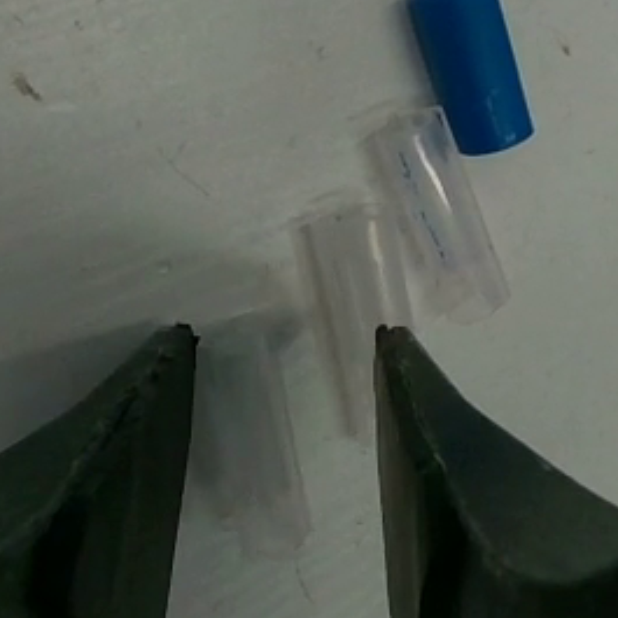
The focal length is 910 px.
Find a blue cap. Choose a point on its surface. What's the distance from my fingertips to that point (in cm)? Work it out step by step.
Where the fingertips would meet: at (295, 334), depth ≈ 14.8 cm
Blue cap: at (458, 19), depth ≈ 15.9 cm
Ahead = object depth - fingertip depth = 15.9 - 14.8 = 1.1 cm
Right of the fingertips ≈ 2.8 cm
Down from the fingertips ≈ -5.3 cm
Distance = √(ahead² + right² + down²) = √(1.1² + 2.8² + (-5.3)²) = 6.1 cm
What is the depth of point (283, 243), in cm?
15.9
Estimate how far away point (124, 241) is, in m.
0.14
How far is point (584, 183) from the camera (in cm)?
19.3
